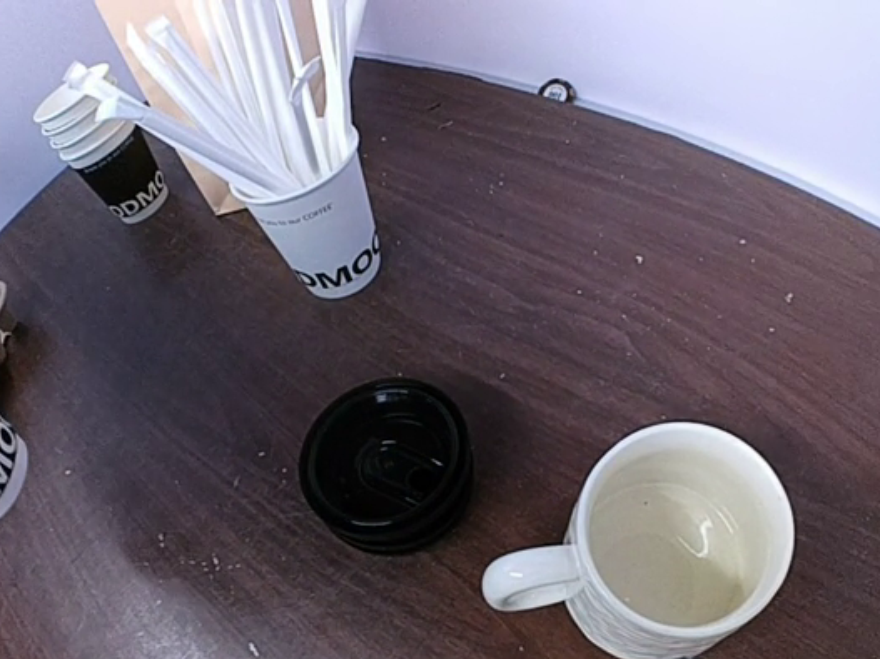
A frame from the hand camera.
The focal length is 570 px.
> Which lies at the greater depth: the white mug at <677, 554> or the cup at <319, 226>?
the cup
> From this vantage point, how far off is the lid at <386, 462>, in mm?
approx. 296 millimetres
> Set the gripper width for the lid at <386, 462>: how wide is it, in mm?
approx. 89 millimetres
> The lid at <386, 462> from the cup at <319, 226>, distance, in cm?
approx. 15.5 centimetres
